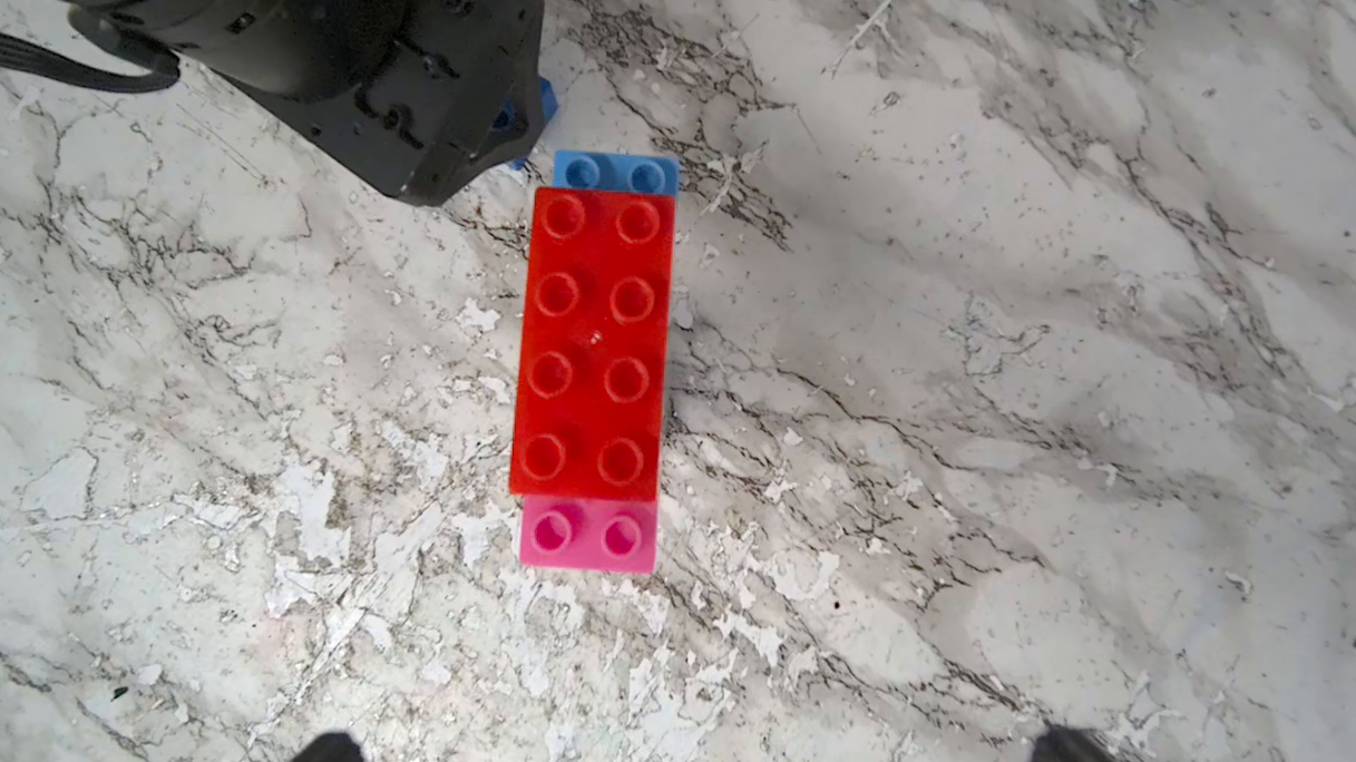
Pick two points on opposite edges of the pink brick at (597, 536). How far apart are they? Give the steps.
True size ≈ 3.1 cm
Edge pixels: (521, 533), (655, 539)
Size in the image = √((655 − 521)² + (539 − 533)²) = 134 px
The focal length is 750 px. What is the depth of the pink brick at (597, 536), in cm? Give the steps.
Distance = focal length × true size ÷ size in the image = 750 × 3.1 ÷ 134 = 17.4 cm
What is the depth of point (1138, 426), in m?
0.297
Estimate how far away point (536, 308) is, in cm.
16.1
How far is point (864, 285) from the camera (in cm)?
30.2
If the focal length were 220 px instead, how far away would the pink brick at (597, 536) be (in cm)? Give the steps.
Distance = focal length × true size ÷ size in the image = 220 × 3.1 ÷ 134 = 5.1 cm
